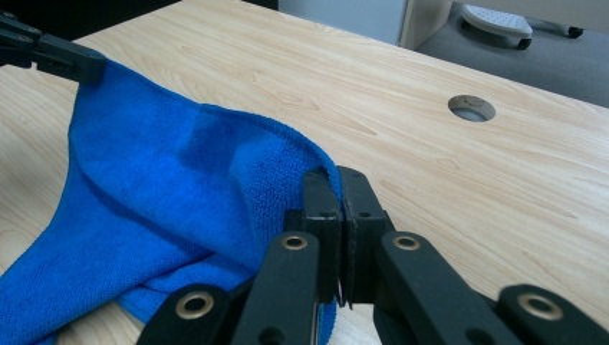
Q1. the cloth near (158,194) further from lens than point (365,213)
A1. Yep

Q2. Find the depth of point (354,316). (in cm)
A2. Approximately 20.1 cm

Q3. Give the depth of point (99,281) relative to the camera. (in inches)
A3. Approximately 8.1 in

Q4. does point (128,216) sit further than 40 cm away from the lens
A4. Nope

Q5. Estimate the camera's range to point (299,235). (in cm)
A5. Approximately 7.2 cm

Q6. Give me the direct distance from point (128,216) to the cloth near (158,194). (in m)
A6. Approximately 0.040 m

